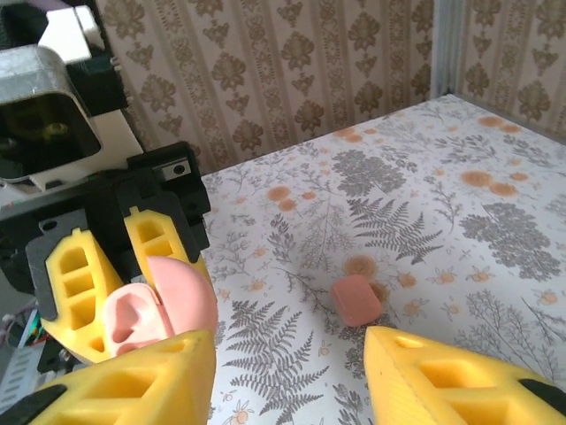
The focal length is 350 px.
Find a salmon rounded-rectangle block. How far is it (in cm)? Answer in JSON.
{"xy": [358, 305], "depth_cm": 36.6}
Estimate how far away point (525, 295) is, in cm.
35.2
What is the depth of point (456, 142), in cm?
59.1
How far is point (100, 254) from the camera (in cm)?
15.0
